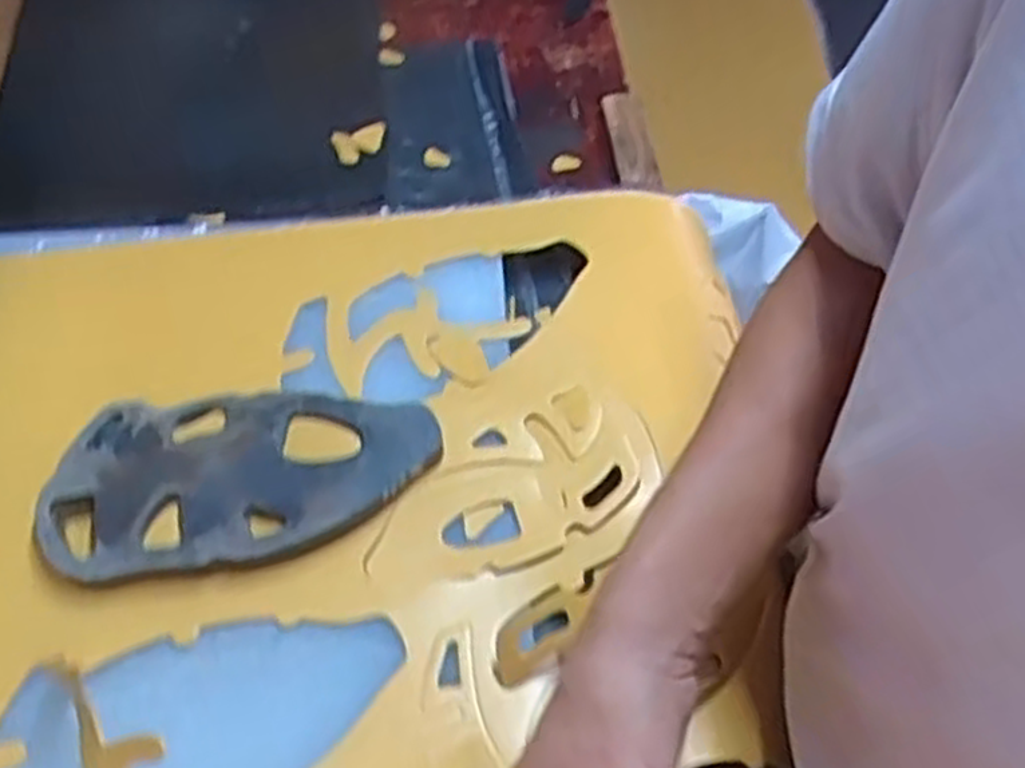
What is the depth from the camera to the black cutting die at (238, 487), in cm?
59.7
